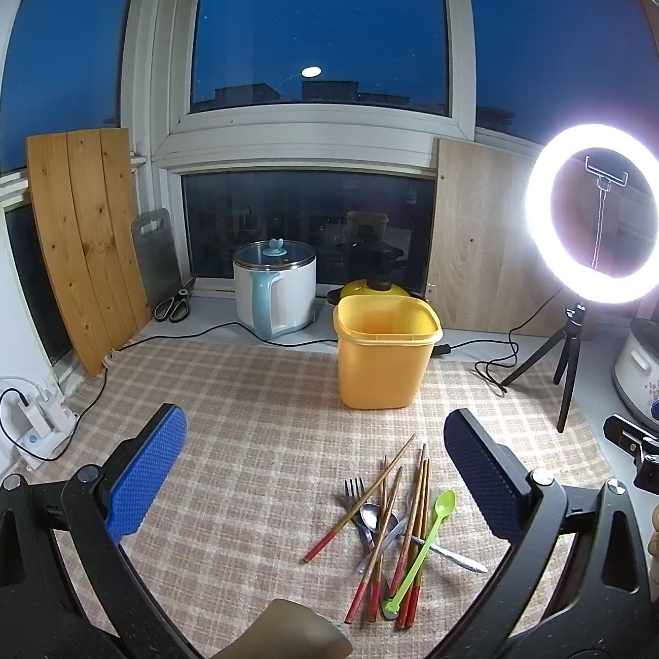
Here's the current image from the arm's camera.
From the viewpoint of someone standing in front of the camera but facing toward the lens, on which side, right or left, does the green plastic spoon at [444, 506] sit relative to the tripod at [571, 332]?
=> Right
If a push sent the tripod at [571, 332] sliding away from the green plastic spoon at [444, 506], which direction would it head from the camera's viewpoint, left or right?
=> Right
